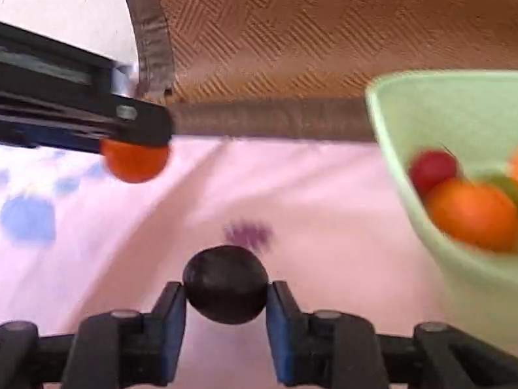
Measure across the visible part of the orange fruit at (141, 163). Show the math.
Actual size ≈ 2.6 cm
Edge pixels: (102, 159), (166, 166)
Size in the image = √((166 − 102)² + (166 − 159)²) = 64 px
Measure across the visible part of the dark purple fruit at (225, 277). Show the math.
Actual size ≈ 2.4 cm
Edge pixels: (225, 245), (225, 324)
Size in the image = 324 − 245 = 79 px
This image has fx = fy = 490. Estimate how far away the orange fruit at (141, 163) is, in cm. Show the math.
Depth = focal length × actual size / size in the image = 490 × 2.6 / 64 = 19.9 cm
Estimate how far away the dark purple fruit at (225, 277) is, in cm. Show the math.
Depth = focal length × actual size / size in the image = 490 × 2.4 / 79 = 14.9 cm
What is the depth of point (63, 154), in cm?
34.6
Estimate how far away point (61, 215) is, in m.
0.270
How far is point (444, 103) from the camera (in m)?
0.253
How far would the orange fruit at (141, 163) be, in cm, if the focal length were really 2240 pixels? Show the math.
Depth = focal length × actual size / size in the image = 2240 × 2.6 / 64 = 91.0 cm
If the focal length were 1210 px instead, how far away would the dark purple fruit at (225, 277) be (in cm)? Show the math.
Depth = focal length × actual size / size in the image = 1210 × 2.4 / 79 = 36.8 cm
